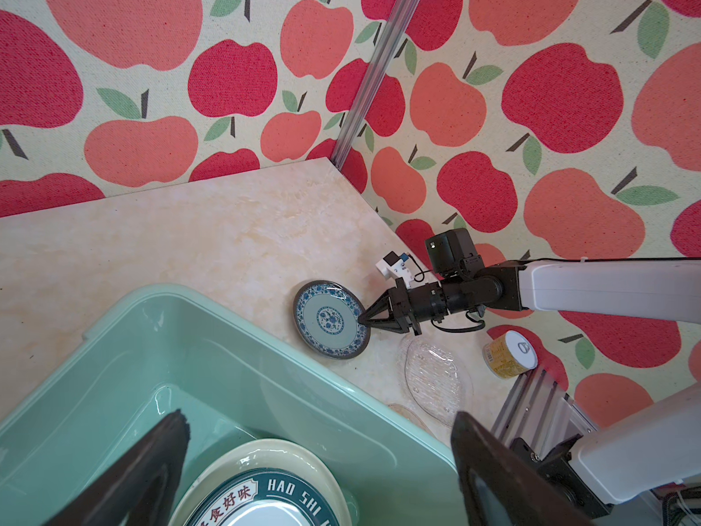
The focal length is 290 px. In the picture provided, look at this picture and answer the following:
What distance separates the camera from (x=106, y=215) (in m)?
0.462

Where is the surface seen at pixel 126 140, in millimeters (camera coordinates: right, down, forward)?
(-380, -195, 457)

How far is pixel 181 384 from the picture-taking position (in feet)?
1.186

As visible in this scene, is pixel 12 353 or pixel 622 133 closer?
pixel 12 353

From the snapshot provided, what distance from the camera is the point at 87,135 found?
411 millimetres

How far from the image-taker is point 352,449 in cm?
32.8

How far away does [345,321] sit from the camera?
0.545m

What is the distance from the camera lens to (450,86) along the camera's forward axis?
2.180ft

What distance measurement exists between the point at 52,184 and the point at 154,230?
0.519 feet

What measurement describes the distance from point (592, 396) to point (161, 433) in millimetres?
855

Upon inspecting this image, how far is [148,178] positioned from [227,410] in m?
0.434

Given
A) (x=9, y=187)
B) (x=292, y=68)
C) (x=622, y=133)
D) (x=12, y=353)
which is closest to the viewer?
(x=12, y=353)

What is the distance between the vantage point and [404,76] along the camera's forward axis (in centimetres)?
71.8

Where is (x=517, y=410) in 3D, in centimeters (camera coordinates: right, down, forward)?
(32.4, 27.2, 62.3)

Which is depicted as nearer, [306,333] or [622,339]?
[306,333]

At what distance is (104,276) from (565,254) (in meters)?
0.824

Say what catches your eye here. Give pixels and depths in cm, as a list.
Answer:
- yellow can [509,355]: 62.4 cm

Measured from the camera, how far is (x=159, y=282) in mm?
440
